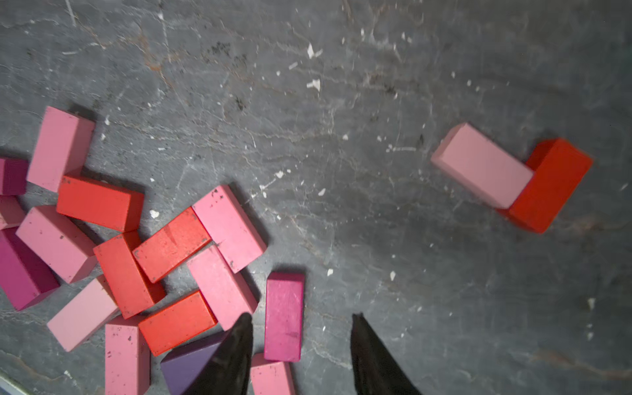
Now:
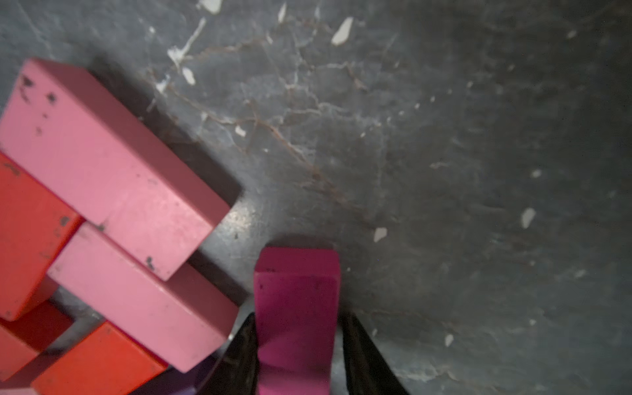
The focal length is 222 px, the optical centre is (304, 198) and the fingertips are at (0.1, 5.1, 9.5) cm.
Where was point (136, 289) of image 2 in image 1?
[220, 276]
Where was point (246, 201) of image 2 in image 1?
[274, 245]
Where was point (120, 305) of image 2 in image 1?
[209, 283]
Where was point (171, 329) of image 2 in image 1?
[228, 300]
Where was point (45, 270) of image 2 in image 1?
[184, 260]
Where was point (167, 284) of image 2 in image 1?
[234, 276]
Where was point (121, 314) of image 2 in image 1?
[208, 287]
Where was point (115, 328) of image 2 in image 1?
[201, 295]
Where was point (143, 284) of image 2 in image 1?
[223, 274]
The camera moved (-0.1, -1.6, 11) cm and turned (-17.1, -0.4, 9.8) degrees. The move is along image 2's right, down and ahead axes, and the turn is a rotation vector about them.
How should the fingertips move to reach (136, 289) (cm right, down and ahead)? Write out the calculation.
In image 1: (220, 276)
Lens distortion: small
Corrected for the turn = (220, 276) rotated by (17.1, 0.4, -9.8) degrees = (235, 219)
Disparity in x = 235 − 136 = 99 px
Pixels from centre = 235 − 304 = -69 px
Depth = (focal length × move right − pixels from centre × move ahead) ÷ disparity = (222 × (-0.1) − (-69) × 11) ÷ 99 = (-22.2 − (-759)) ÷ 99 = 736.8 ÷ 99 = 7.4 cm
Right of the camera ≈ -5.6 cm
Down from the camera ≈ 2.9 cm
From the fingertips = (right, down, depth) − fingertips = (-5.6, 2.9, 7.4) − (0.1, 5.1, 9.5) = (-5.7, -2.2, -2.1) cm
Between the fingers? no
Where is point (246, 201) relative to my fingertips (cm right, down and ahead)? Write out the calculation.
In image 1: (274, 245)
Lens distortion: small
Corrected for the turn = (274, 245) rotated by (17.1, 0.4, -9.8) degrees = (279, 182)
Disparity in x = 279 − 246 = 33 px
Pixels from centre = 279 − 304 = -25 px
Depth = (focal length × move right − pixels from centre × move ahead) ÷ disparity = (222 × (-0.1) − (-25) × 11) ÷ 33 = (-22.2 − (-275)) ÷ 33 = 252.8 ÷ 33 = 7.7 cm
Right of the camera = (x − centre x) × depth ÷ focal length = (246 − 304) × 7.7 ÷ 222 = -2.0 cm
Down from the camera = (y − centre y) × depth ÷ focal length = (201 − 198) × 7.7 ÷ 222 = 0.1 cm
From the fingertips = (right, down, depth) − fingertips = (-2.0, 0.1, 7.7) − (0.1, 5.1, 9.5) = (-2.1, -5.0, -1.8) cm
Between the fingers? no
